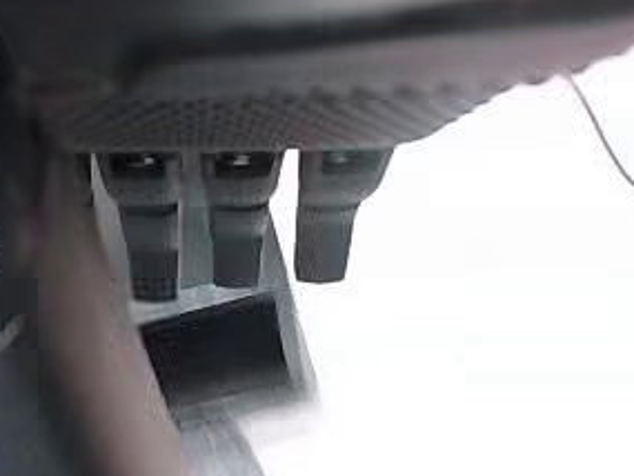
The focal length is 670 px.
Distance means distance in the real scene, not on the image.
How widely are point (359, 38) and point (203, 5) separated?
0.50 inches

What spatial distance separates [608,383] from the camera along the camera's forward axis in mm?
702

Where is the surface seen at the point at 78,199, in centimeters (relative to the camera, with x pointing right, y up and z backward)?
(-2.5, 0.4, -6.8)

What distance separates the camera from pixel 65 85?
0.187ft

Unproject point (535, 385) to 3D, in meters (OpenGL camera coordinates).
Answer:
(0.211, -0.149, -0.707)

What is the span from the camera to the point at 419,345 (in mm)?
749

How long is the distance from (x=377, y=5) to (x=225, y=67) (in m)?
0.012

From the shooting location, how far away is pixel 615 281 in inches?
30.99

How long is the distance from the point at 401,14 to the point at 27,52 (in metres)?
0.029

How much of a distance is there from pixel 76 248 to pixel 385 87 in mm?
33

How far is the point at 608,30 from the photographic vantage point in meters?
0.061

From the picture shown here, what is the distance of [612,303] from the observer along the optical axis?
76.8cm

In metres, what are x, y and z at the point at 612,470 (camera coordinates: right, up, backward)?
(0.259, -0.209, -0.640)

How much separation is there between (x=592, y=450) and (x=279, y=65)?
2.231 ft

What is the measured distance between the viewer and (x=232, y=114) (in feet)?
0.229

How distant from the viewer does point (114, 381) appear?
2.67 inches

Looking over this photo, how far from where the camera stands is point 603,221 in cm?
84.2
